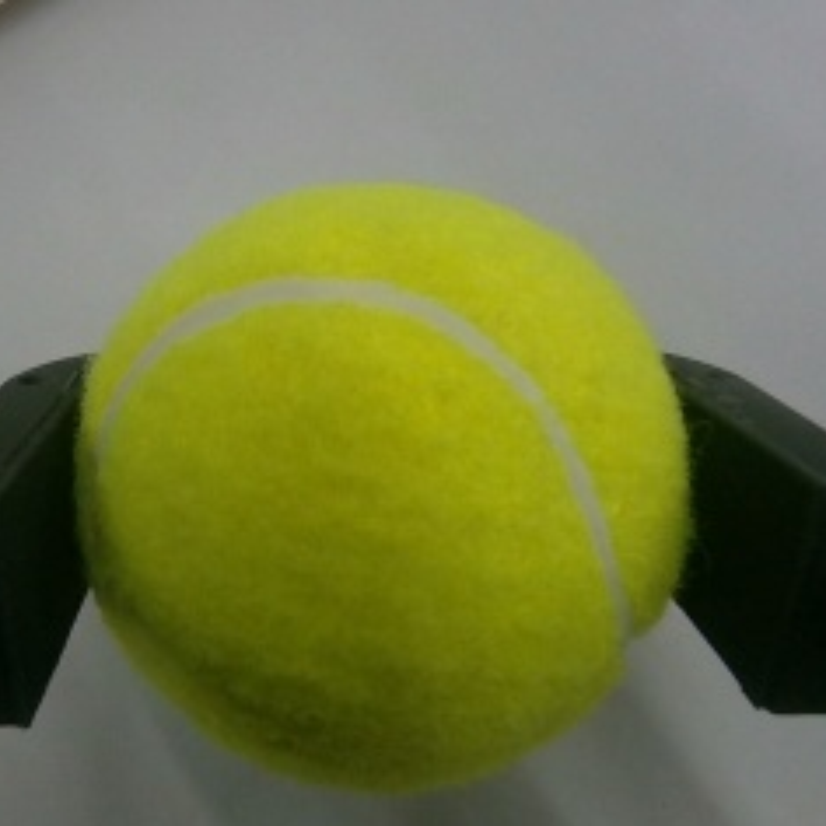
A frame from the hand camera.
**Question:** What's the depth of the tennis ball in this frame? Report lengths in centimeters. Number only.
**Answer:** 6.7

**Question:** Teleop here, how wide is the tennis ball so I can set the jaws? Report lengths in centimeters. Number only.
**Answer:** 6.3

